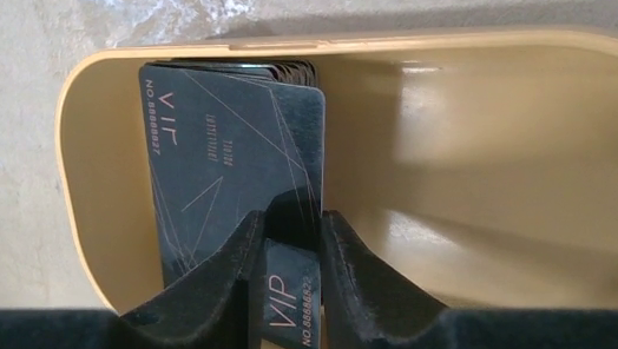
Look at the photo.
Please tell me whether the point at (375, 229) or the point at (11, 256) is farther from the camera. -> The point at (11, 256)
Would you say the point at (605, 76) sits under 30 centimetres away from the camera? -> Yes
Is the point at (116, 158) more distant from the camera than 9.1 centimetres? -> Yes
Is it more than 6 centimetres from the camera to the point at (512, 282)? -> Yes
